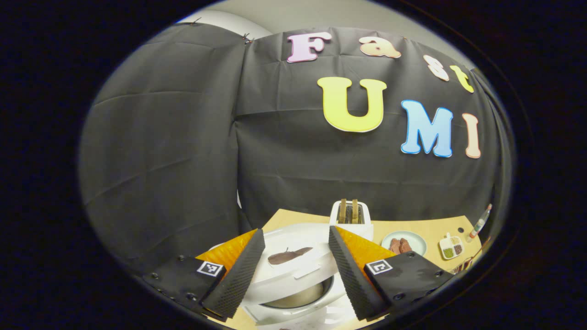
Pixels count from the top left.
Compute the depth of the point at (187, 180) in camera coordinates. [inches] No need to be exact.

Maybe 24 in.

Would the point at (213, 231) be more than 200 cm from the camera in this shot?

No

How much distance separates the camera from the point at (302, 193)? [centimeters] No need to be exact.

The depth is 82 cm.

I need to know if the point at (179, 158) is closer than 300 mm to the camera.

No

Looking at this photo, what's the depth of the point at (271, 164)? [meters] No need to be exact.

I'd estimate 0.83 m.

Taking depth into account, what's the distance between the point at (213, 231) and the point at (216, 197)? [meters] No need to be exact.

Straight line: 0.25 m.

